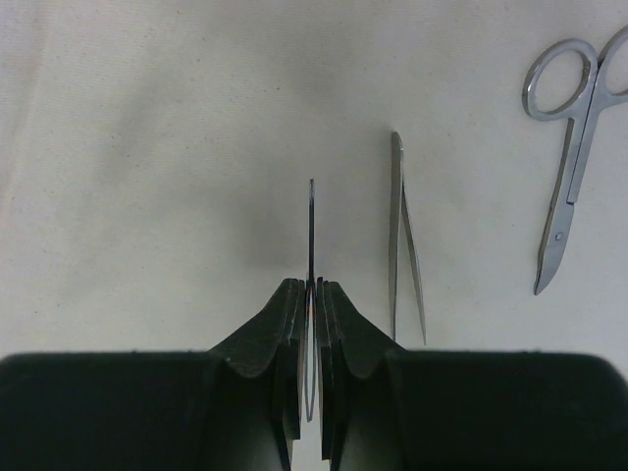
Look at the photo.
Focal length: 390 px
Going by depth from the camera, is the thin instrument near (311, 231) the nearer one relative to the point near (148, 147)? no
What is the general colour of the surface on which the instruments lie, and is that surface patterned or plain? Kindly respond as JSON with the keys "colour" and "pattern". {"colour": "off-white", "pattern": "plain"}
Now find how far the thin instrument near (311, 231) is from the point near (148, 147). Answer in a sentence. The direct distance between the point near (148, 147) and the thin instrument near (311, 231) works out to 0.067 m.
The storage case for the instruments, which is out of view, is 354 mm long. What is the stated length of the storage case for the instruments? 354 mm
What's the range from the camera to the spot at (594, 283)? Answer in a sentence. The distance between the lens and the spot at (594, 283) is 0.217 m.
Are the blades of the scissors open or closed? Closed.
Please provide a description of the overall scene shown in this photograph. Two black gripper fingers extend from the bottom of the view, with a slender metal instrument resembling tweezers positioned between them. A second pair of metal tweezers lies to the right of the gripper's tips, and a pair of metal scissors lies farther to the right, partly cut off by the edge of the photograph.
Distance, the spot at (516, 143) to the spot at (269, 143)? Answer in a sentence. The straight-line distance between the spot at (516, 143) and the spot at (269, 143) is 0.096 m.
